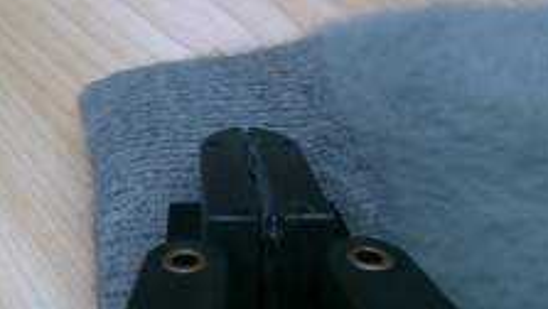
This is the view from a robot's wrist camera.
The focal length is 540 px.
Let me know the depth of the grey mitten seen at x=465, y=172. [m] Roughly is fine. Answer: around 0.13 m
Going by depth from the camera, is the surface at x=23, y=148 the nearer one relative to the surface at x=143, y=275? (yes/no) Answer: no
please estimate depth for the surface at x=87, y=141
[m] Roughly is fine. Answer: around 0.14 m
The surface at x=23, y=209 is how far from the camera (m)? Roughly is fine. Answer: around 0.14 m
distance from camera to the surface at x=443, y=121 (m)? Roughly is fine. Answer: around 0.13 m
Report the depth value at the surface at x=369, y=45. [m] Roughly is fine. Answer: around 0.15 m
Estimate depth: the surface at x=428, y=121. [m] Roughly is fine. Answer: around 0.13 m
